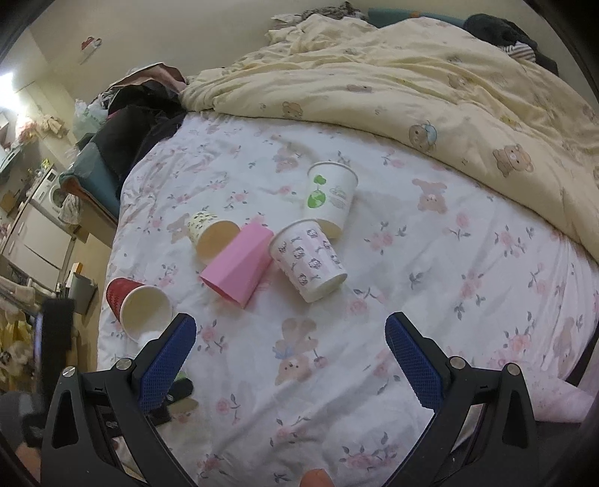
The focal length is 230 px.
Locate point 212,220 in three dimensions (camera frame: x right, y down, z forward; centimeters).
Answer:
(-10.4, -3.9, 29.4)

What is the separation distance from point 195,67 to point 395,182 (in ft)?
4.714

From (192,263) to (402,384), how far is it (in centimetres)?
33.4

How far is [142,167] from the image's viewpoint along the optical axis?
58.6 centimetres

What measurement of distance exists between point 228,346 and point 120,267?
0.300 meters

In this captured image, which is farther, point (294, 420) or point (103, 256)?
point (103, 256)

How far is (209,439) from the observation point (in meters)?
0.188

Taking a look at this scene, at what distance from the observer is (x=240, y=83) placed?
1.810 feet

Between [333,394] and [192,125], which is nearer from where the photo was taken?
[333,394]

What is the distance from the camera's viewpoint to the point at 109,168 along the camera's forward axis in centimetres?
51.4

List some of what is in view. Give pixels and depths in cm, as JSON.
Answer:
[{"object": "pink cup", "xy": [240, 268], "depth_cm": 25.7}, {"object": "white cup", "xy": [331, 197], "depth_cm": 26.6}, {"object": "cream duvet", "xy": [412, 86], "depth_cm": 34.7}, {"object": "yellow patterned cup", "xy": [210, 234], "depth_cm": 28.8}, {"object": "red ribbed cup", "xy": [137, 309], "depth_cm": 27.1}, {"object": "white-and-pink cup", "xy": [309, 260], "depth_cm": 22.8}]

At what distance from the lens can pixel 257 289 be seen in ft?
0.948

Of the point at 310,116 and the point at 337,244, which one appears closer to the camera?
the point at 337,244

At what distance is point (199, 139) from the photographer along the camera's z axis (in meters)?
0.575

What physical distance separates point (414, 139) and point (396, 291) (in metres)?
0.241

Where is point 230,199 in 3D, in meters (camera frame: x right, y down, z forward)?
(-0.110, -0.092, 0.403)

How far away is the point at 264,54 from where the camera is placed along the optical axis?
856 mm

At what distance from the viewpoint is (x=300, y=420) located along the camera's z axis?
177mm
